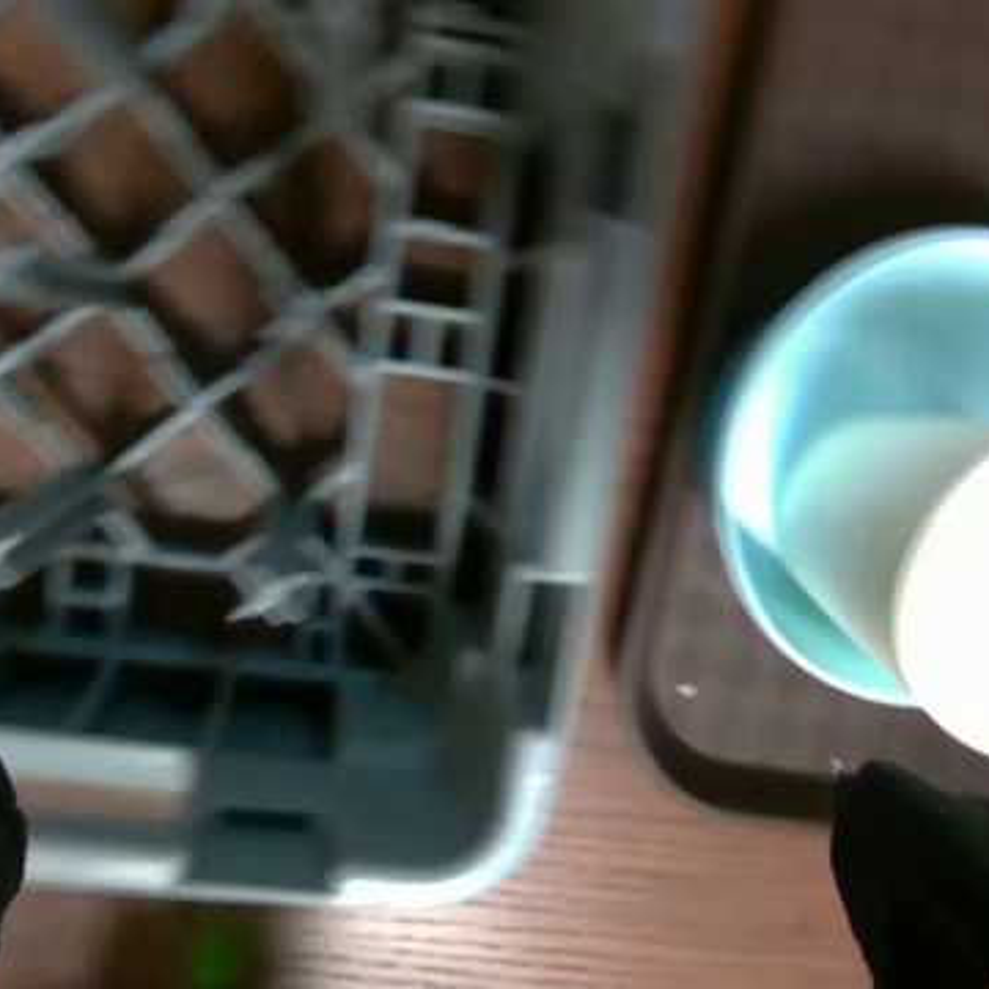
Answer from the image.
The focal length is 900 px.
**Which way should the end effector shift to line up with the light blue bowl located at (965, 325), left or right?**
Relative to the gripper, the light blue bowl is on the right.

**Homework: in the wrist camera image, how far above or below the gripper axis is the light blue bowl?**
In the tool frame, the up-or-down offset from the tool line to the light blue bowl is 0.008 m up.

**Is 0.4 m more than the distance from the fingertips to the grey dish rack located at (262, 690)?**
yes

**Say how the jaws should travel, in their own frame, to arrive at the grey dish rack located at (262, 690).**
The fingertips will meet the grey dish rack located at (262, 690) after a gripper-frame move of 0.043 m left, 0.088 m down and 0.131 m forward.

